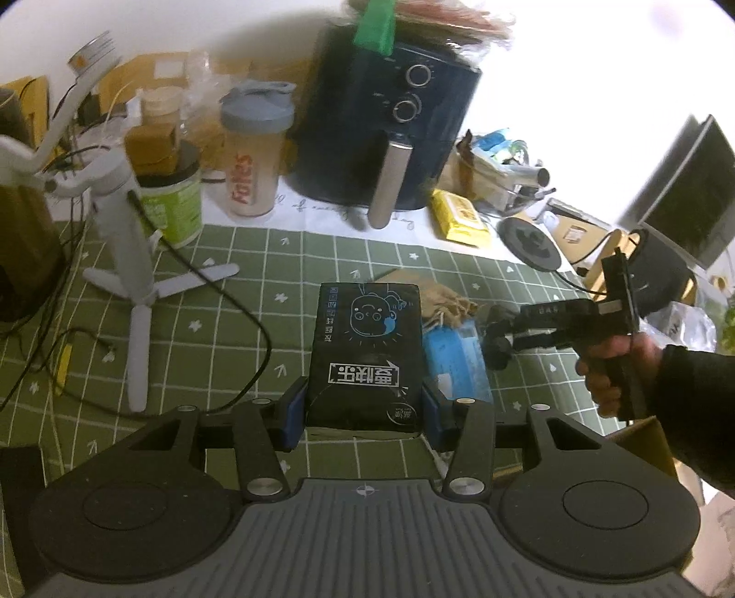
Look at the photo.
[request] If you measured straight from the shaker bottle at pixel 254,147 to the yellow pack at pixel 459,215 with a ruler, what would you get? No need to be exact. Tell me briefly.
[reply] The distance is about 0.36m.
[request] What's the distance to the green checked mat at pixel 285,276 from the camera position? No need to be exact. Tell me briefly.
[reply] Maybe 0.42m.
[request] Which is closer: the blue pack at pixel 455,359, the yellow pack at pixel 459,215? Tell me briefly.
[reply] The blue pack is closest.
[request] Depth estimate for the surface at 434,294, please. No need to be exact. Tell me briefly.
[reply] Approximately 0.41m.
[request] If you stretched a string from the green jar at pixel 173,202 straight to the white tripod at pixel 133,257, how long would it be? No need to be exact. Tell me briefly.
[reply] Approximately 0.11m.
